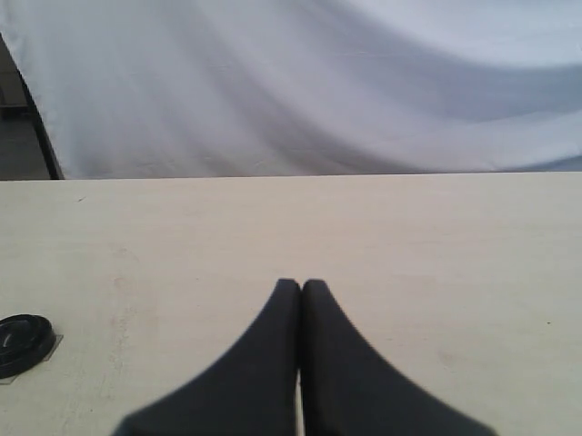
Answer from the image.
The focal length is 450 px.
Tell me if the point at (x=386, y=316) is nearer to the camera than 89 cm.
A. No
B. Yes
B.

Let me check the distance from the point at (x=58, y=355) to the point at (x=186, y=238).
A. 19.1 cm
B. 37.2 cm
A.

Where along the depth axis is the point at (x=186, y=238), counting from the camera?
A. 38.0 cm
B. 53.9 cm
B.

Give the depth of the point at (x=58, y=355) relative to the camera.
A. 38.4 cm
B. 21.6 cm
A.

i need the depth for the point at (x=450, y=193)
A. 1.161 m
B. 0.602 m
B.

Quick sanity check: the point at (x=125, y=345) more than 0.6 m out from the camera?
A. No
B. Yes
A.

